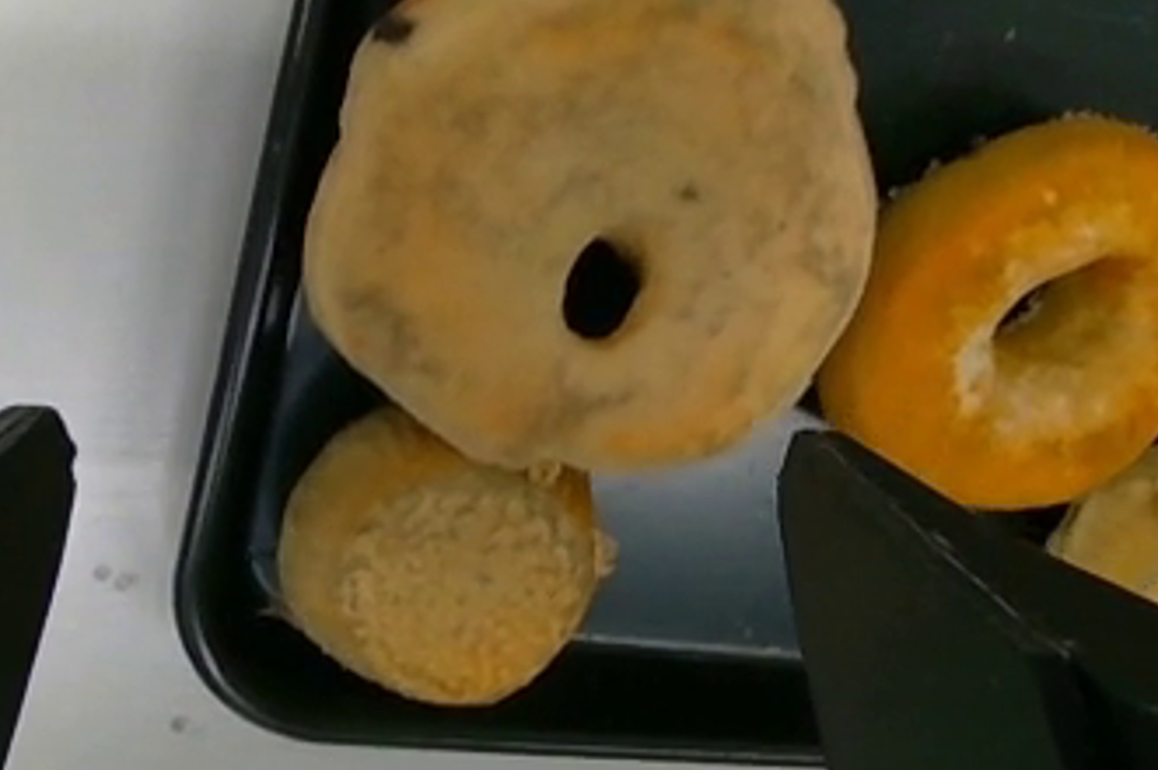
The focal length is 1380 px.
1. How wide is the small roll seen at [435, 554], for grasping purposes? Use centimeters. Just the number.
6.6
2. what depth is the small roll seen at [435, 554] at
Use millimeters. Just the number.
270
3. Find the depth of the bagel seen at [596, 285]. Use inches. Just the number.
10.4
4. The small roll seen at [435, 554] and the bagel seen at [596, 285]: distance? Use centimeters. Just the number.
6.1
